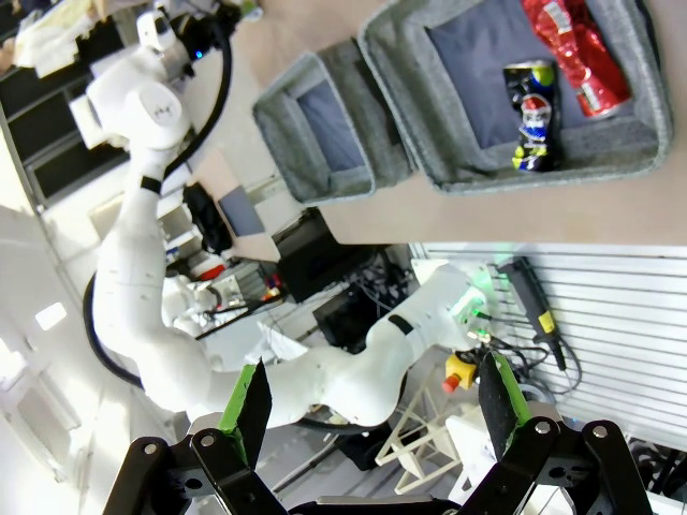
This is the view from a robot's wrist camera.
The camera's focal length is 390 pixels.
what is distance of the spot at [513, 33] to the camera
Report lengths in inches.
12.5 inches
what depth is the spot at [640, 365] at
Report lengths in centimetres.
53.7 centimetres
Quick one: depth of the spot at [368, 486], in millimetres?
3473 millimetres
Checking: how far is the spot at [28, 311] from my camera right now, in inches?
114.0 inches
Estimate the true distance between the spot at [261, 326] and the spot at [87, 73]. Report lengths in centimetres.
533.1 centimetres
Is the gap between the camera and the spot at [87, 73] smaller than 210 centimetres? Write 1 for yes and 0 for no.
0
